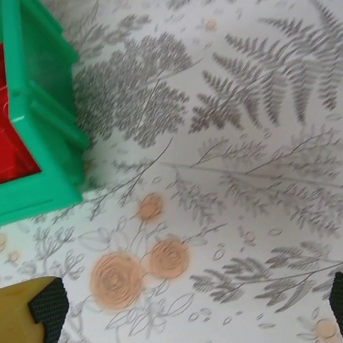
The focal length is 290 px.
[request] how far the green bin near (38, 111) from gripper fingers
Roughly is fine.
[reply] It measures 143 mm.
